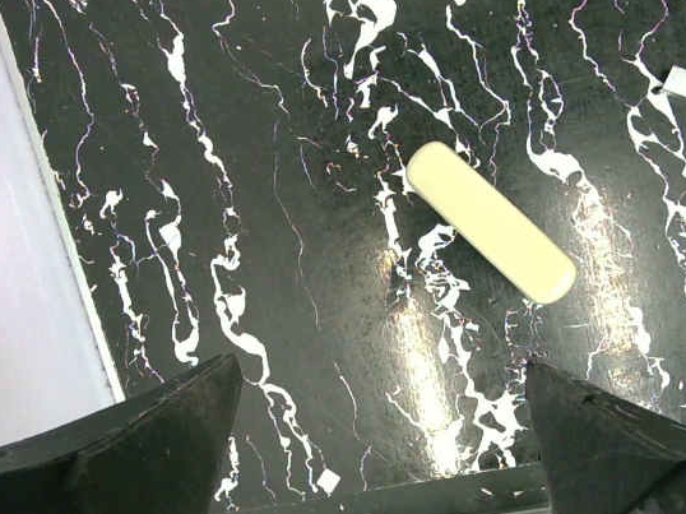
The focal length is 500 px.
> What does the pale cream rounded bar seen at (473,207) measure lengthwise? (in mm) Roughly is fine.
Roughly 104 mm.
